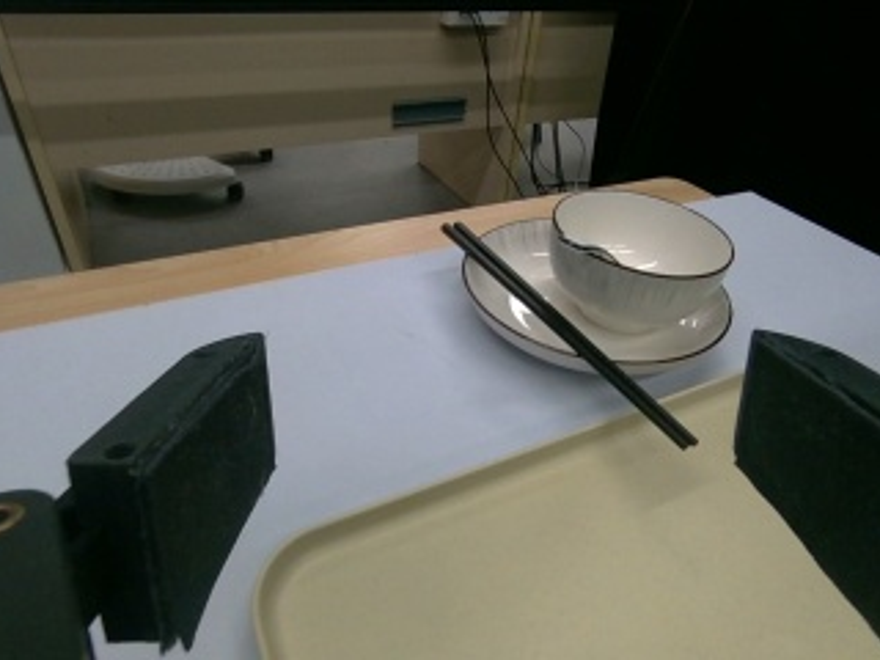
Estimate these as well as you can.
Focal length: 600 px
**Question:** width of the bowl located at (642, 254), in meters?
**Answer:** Roughly 0.110 meters.

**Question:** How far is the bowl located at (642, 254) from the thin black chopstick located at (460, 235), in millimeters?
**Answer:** Roughly 128 millimeters.

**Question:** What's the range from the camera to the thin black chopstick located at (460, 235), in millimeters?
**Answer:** Roughly 422 millimeters.

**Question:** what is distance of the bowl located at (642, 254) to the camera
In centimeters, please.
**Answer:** Roughly 41.8 centimeters.

